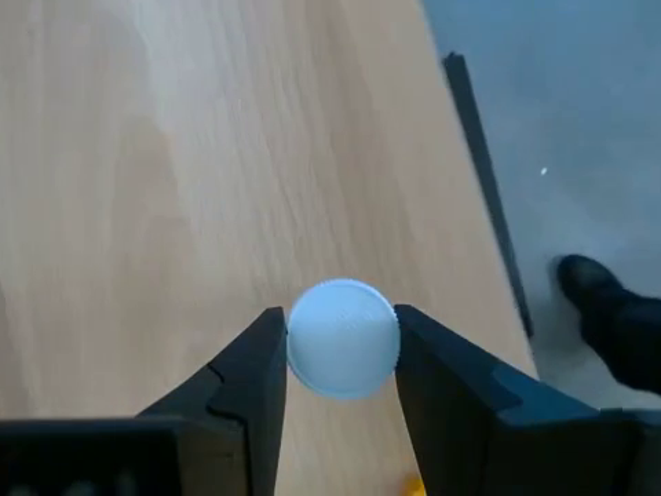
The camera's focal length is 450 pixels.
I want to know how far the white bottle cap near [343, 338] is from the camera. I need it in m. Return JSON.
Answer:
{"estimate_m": 0.100}
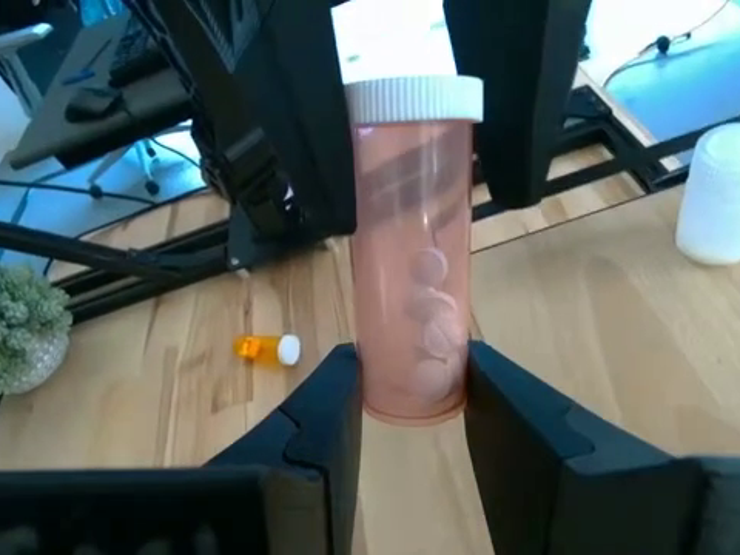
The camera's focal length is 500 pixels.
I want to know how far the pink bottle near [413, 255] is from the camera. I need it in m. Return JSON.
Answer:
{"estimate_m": 0.090}
